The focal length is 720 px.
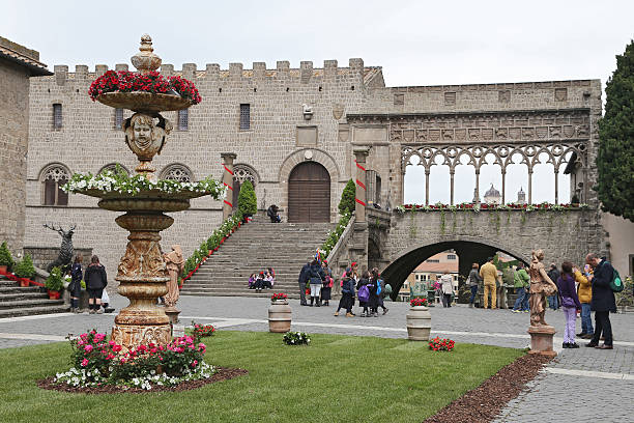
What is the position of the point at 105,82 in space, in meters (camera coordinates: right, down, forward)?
(-2.72, -1.66, 9.30)

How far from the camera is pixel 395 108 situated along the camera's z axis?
121 ft

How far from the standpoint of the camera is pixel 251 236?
31.8 m

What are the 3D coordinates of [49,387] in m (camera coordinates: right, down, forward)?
(-3.21, 2.11, 8.69)

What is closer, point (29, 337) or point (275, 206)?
point (29, 337)

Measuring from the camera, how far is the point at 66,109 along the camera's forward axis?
40.2m

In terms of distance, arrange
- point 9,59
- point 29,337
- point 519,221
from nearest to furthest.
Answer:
1. point 29,337
2. point 9,59
3. point 519,221

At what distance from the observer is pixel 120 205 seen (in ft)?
30.8

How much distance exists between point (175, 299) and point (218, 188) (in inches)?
265

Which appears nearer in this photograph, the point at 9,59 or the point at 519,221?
the point at 9,59

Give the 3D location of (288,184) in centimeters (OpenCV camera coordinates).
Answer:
(-149, -144, 3797)

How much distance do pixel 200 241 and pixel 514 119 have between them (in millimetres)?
17225

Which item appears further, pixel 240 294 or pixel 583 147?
pixel 583 147

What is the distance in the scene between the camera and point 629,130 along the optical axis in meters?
30.5

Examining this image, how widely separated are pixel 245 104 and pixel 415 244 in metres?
11.8

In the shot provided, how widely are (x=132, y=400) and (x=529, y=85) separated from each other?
31.4 m

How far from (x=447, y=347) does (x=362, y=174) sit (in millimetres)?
18738

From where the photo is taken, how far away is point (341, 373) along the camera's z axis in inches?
385

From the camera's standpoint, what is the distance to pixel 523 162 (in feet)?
117

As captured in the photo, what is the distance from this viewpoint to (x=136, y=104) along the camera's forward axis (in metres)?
9.66

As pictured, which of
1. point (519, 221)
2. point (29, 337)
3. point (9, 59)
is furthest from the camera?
point (519, 221)

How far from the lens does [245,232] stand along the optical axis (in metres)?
32.3

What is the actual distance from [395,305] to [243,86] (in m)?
18.3
